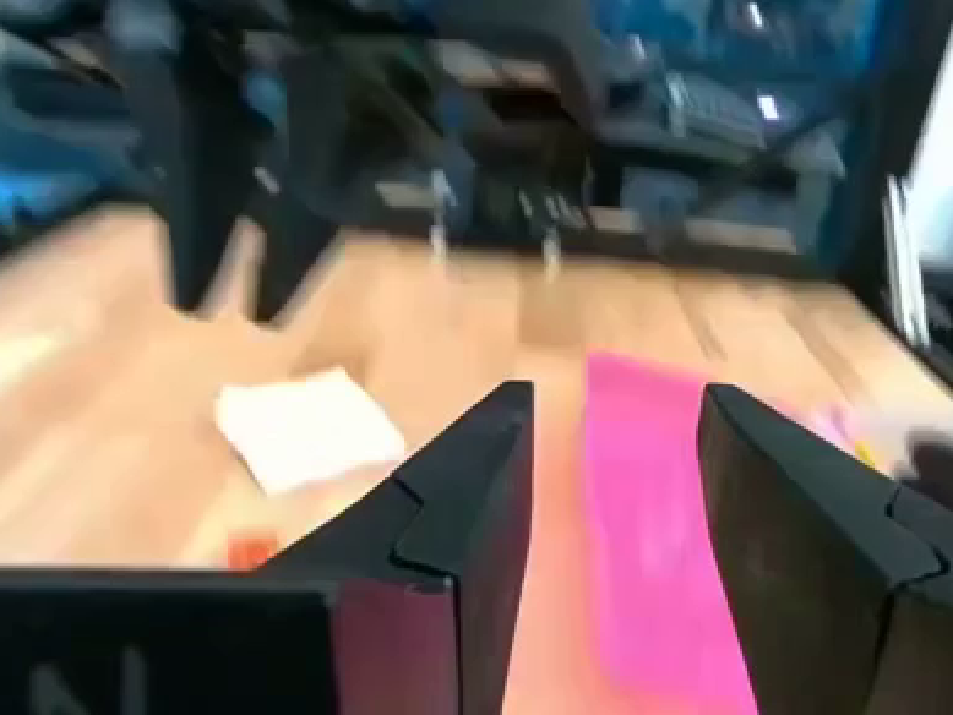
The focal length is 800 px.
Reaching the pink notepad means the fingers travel 3.7 cm right, 18.7 cm down and 16.2 cm forward.
